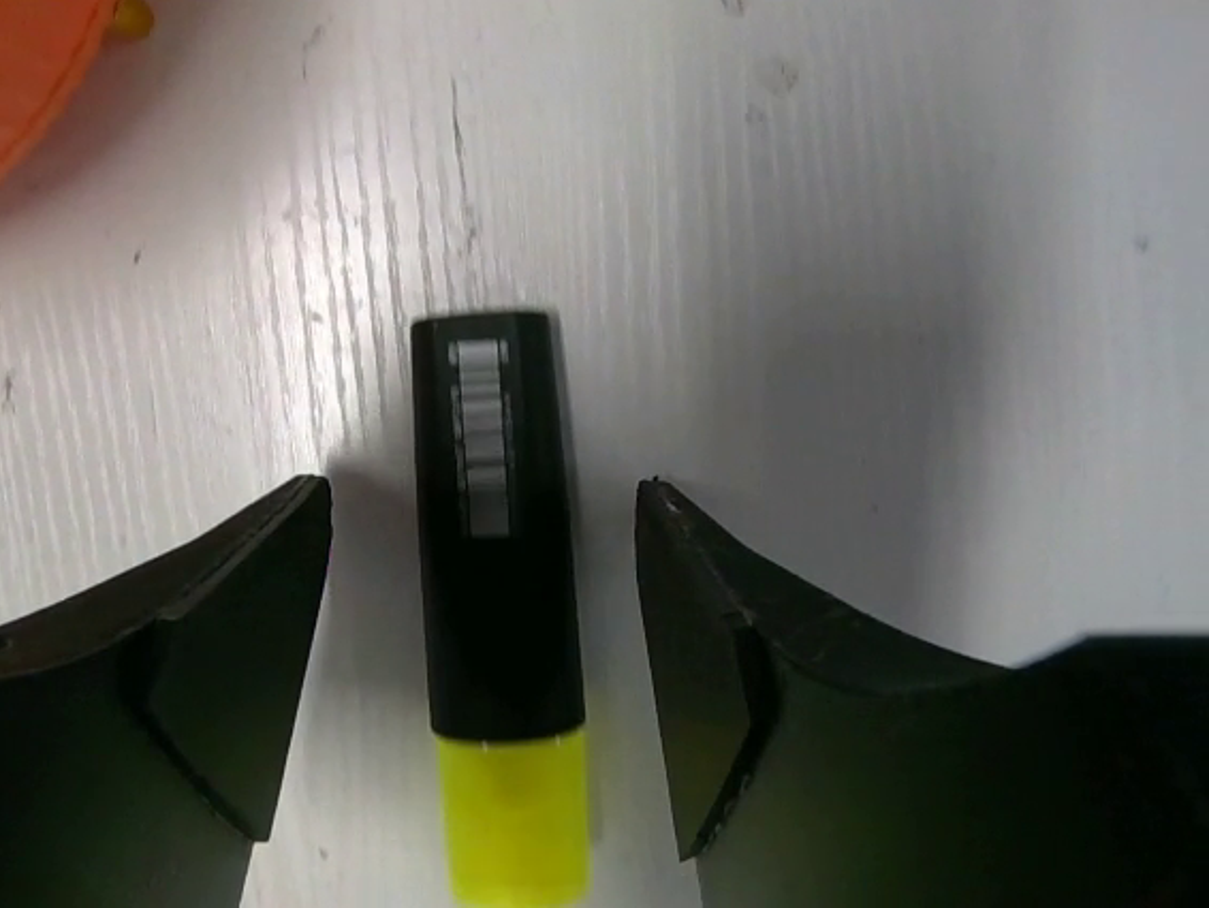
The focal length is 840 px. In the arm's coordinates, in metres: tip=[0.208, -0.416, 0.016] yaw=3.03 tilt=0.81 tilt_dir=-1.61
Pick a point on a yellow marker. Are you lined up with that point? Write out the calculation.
Yellow marker: at (498, 590)
Going straight down, the gripper lands at: (479, 497)
Gap right in the picture ≈ 0.005 m
Gap up in the picture ≈ -0.014 m
Picture right, in the arm's axes = (cos(yaw), sin(yaw)) = (cos(3.03), sin(3.03)) = (-0.994, 0.111)
Picture up, in the arm's axes = (-sin(yaw), cos(yaw)) = (-0.111, -0.994)
Move = gap right × picture right + gap up × picture up = 0.005 × (-0.994, 0.111) + (-0.014) × (-0.111, -0.994) = (-0.003, 0.014) m
New position = tip + move = (0.208, -0.416) + (-0.003, 0.014) = (0.205, -0.402) m
Length of the move = √((-0.003)² + 0.014²) = 0.014 m
Lined up (within 0.02 m)? 0.014 < 0.02, so yes
